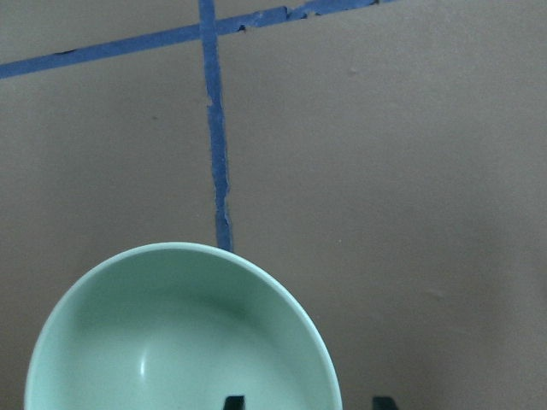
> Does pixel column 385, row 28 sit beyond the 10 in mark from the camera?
no
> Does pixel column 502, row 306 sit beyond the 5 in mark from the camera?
yes
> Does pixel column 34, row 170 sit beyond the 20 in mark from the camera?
no
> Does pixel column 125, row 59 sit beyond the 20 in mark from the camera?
no
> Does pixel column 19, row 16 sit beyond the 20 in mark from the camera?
no
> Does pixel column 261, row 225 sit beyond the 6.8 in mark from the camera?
yes
